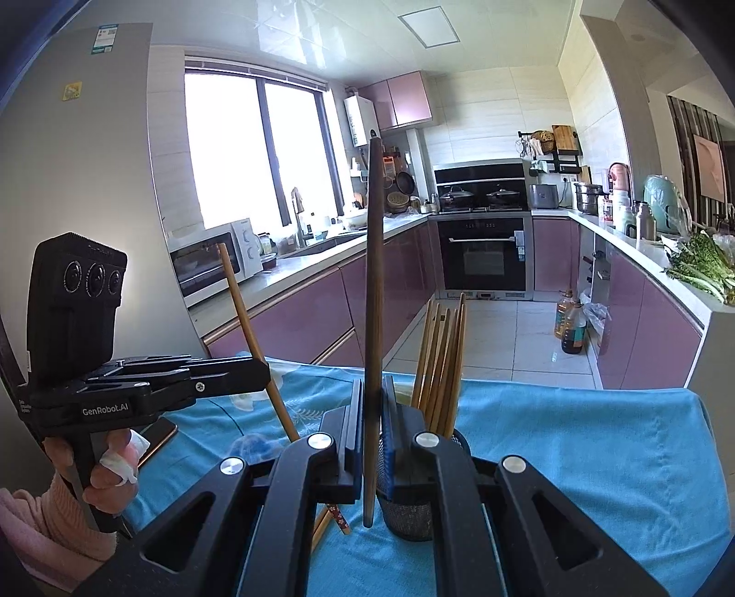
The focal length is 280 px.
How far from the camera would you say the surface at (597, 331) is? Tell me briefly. I'd say 1.21 m.
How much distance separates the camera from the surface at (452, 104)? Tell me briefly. The camera is 2.19 m from the surface at (452, 104).
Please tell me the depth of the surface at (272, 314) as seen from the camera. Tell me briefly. Somewhere near 0.94 m.
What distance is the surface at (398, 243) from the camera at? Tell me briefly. I'd say 1.88 m.
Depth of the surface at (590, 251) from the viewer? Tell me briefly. Roughly 1.37 m from the viewpoint.
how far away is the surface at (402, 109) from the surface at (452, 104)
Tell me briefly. Estimated: 0.54 m.
